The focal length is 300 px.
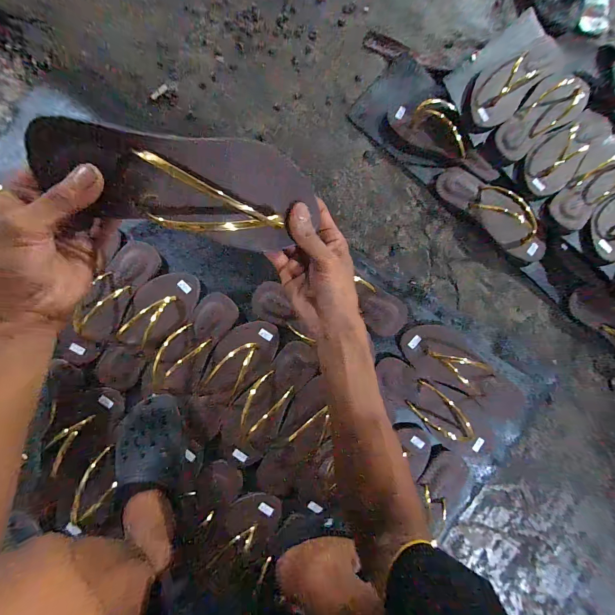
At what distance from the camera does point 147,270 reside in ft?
1.747

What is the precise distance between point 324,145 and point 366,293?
0.299m

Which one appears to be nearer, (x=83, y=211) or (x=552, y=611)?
(x=83, y=211)

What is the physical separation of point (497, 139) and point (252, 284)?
53.0 centimetres

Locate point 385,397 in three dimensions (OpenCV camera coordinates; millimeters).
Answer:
(140, 161, 538)

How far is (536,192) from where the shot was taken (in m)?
0.553

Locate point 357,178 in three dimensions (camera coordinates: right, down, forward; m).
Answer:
(0.095, -0.246, 0.573)

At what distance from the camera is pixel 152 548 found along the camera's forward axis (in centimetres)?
41.6

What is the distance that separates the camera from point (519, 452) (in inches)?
21.08

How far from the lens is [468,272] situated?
0.562 meters

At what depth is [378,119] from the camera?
0.575 meters

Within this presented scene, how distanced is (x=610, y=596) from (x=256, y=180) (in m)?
0.965

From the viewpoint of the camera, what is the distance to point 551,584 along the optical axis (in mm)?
527

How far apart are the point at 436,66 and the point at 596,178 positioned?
37.1cm

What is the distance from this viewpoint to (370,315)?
21.70 inches

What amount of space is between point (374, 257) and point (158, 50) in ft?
1.829

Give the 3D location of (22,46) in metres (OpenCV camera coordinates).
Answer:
(-0.540, -0.494, 0.569)

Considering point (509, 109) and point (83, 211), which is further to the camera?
point (509, 109)

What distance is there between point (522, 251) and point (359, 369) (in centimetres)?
44.2

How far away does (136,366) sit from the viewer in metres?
0.531

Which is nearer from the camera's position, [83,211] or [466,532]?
[83,211]
